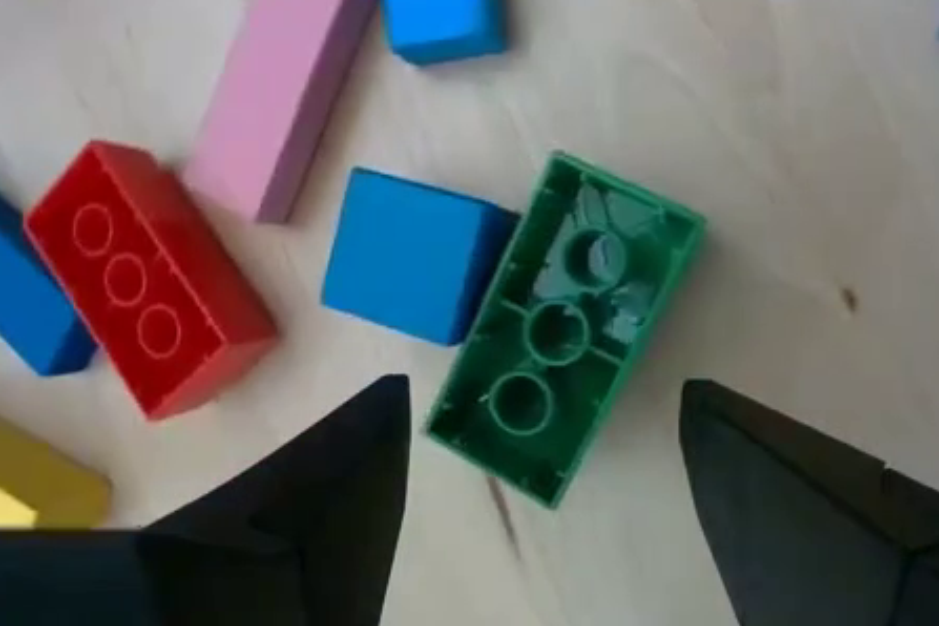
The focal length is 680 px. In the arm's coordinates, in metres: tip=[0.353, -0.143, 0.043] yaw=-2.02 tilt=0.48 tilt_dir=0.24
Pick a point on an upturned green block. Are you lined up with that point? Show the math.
Upturned green block: at (564, 328)
Spot straight below the gripper: (559, 389)
Error right in the image ≈ 0.000 m
Error up in the image ≈ 0.012 m
Image right, in the arm's axes = (cos(yaw), sin(yaw)) = (cos(-2.02), sin(-2.02)) = (-0.434, -0.901)
Image up, in the arm's axes = (-sin(yaw), cos(yaw)) = (0.901, -0.434)
Move = error right · image right + error up · image up = 0.000 · (-0.434, -0.901) + 0.012 · (0.901, -0.434) = (0.011, -0.005) m
New position = tip + move = (0.353, -0.143) + (0.011, -0.005) = (0.364, -0.148) m
Length of the move = √(0.011² + (-0.005)²) = 0.012 m
Lined up (within 0.02 m)? 0.012 < 0.02, so yes
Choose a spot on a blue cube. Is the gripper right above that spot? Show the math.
Blue cube: at (402, 255)
Spot straight below the gripper: (559, 389)
Error right in the image ≈ -0.030 m
Error up in the image ≈ 0.026 m
Image right, in the arm's axes = (cos(yaw), sin(yaw)) = (cos(-2.02), sin(-2.02)) = (-0.434, -0.901)
Image up, in the arm's axes = (-sin(yaw), cos(yaw)) = (0.901, -0.434)
Move = error right · image right + error up · image up = -0.030 · (-0.434, -0.901) + 0.026 · (0.901, -0.434) = (0.036, 0.016) m
New position = tip + move = (0.353, -0.143) + (0.036, 0.016) = (0.389, -0.127) m
Length of the move = √(0.036² + 0.016²) = 0.039 m
Lined up (within 0.02 m)? 0.039 ≥ 0.02, so no
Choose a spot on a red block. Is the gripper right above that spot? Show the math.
Red block: at (150, 278)
Spot straight below the gripper: (559, 389)
Error right in the image ≈ -0.100 m
Error up in the image ≈ 0.023 m
Image right, in the arm's axes = (cos(yaw), sin(yaw)) = (cos(-2.02), sin(-2.02)) = (-0.434, -0.901)
Image up, in the arm's axes = (-sin(yaw), cos(yaw)) = (0.901, -0.434)
Move = error right · image right + error up · image up = -0.100 · (-0.434, -0.901) + 0.023 · (0.901, -0.434) = (0.064, 0.080) m
New position = tip + move = (0.353, -0.143) + (0.064, 0.080) = (0.417, -0.063) m
Length of the move = √(0.064² + 0.080²) = 0.102 m
Lined up (within 0.02 m)? 0.102 ≥ 0.02, so no
